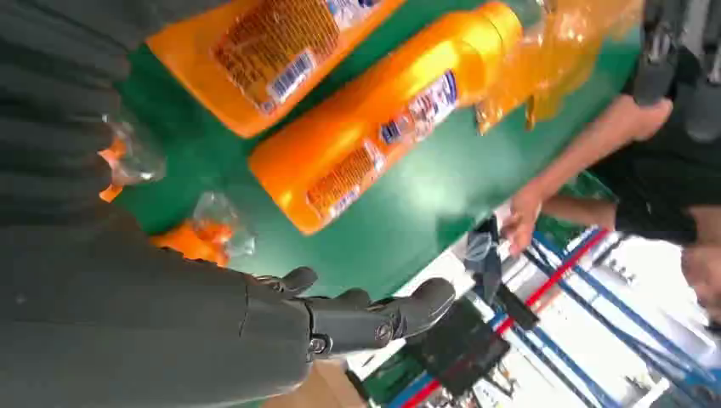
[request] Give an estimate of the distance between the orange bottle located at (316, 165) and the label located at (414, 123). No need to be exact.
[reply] 88 millimeters
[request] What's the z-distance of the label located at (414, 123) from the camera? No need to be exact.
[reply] 304 millimeters
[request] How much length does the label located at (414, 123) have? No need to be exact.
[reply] 73 millimeters
